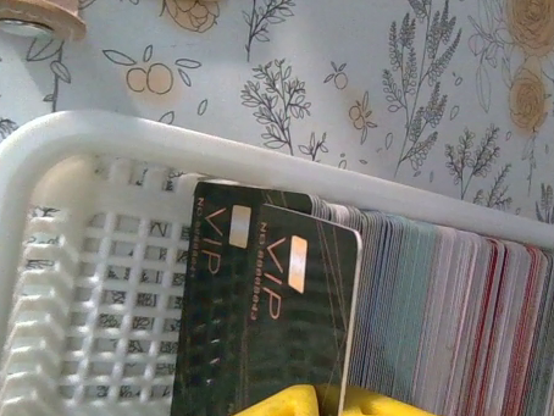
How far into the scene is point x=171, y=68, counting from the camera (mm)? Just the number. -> 148
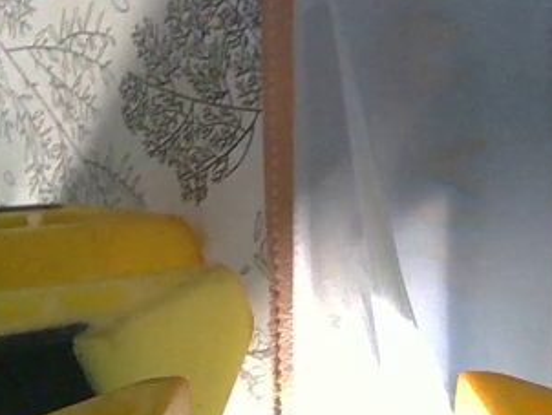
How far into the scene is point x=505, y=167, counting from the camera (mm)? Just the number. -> 107
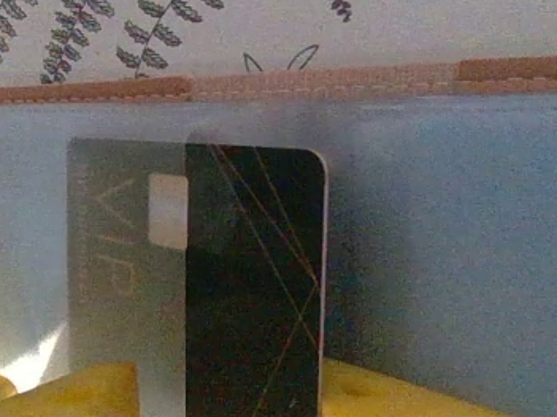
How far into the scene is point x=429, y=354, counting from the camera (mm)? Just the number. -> 96
